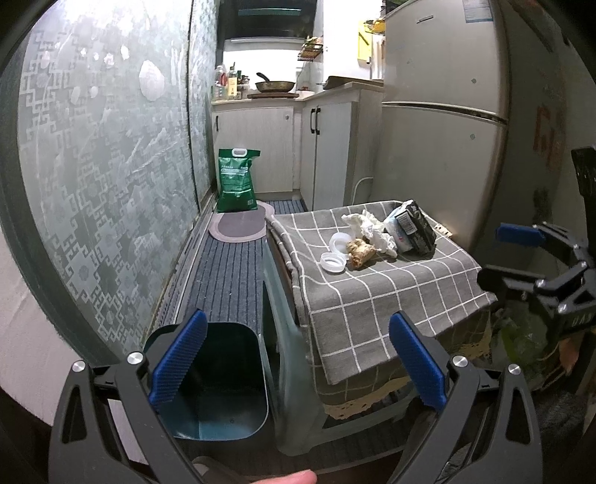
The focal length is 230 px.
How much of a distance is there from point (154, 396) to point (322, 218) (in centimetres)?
32.9

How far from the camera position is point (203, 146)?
129.8 cm

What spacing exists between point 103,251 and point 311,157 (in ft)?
3.455

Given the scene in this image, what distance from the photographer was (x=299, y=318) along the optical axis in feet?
0.665

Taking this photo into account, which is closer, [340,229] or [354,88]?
[340,229]

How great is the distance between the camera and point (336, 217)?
1.186ft

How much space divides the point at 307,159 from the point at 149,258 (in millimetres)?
1023

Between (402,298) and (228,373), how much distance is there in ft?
1.465

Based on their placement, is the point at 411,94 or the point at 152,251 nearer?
the point at 411,94

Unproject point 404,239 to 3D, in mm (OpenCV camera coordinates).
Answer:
(152, -9, 295)

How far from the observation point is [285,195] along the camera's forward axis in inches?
63.79

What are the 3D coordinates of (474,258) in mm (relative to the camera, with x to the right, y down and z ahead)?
(318, 21, 316)

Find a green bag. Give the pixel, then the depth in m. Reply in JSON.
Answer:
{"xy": [237, 182], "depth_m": 1.384}

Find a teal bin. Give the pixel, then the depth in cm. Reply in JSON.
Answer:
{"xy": [224, 387], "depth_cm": 49.8}

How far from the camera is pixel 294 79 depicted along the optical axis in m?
1.521

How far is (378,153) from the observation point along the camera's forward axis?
23.47 inches

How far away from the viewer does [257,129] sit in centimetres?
132.7

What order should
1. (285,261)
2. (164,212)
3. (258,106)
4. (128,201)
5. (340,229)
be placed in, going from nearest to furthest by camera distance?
(285,261), (340,229), (128,201), (164,212), (258,106)

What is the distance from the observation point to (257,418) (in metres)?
0.445
